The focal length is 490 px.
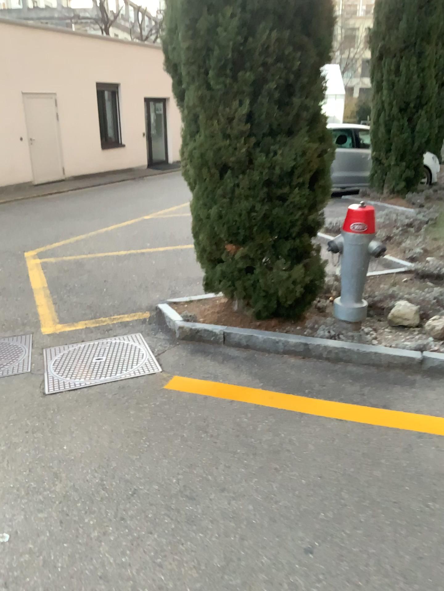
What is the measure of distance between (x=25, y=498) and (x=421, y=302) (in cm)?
286

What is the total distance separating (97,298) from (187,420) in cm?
224

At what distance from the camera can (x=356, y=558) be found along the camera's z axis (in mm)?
1691

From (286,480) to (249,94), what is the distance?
2.10 m

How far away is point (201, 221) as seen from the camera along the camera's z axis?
3.40 metres

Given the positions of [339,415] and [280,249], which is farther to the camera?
[280,249]

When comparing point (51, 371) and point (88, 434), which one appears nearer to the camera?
point (88, 434)

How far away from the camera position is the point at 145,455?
2.27 m

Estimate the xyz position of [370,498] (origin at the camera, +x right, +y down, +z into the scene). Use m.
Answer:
(0.59, 0.83, 1.95)

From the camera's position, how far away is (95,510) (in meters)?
1.95

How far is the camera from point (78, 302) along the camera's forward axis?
4355 millimetres

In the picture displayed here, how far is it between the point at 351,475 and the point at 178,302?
2.22 metres

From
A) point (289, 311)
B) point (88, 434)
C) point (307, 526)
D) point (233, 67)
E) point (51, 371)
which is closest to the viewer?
point (307, 526)

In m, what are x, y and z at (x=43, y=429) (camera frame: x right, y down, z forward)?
(-0.89, 0.71, 2.48)

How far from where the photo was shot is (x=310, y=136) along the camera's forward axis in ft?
10.1

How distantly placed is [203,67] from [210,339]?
171 centimetres

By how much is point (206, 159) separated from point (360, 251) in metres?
1.16

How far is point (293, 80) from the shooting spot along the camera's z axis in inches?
115

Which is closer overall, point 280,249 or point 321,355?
point 321,355

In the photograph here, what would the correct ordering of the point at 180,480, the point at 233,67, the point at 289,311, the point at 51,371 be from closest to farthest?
the point at 180,480, the point at 233,67, the point at 51,371, the point at 289,311

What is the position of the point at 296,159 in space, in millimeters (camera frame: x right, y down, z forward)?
(461, -800, 3041)

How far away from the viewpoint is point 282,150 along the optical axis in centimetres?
299

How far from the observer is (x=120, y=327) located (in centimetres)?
372
